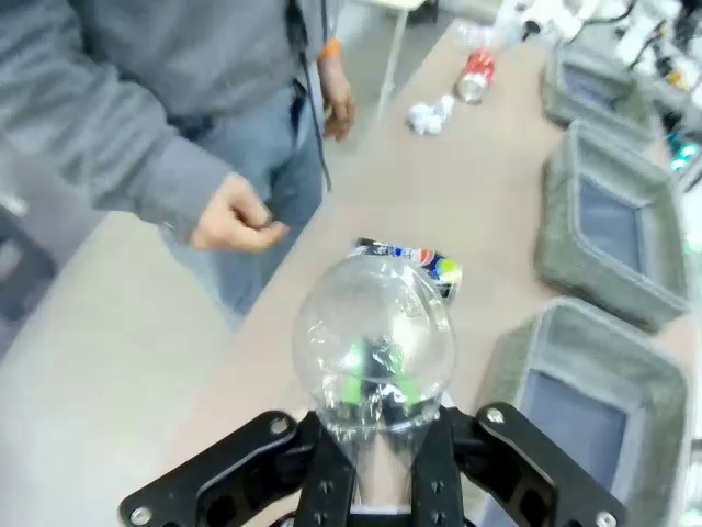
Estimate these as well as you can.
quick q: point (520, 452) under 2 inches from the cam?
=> no
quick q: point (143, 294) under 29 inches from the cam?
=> no
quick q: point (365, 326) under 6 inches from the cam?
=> yes
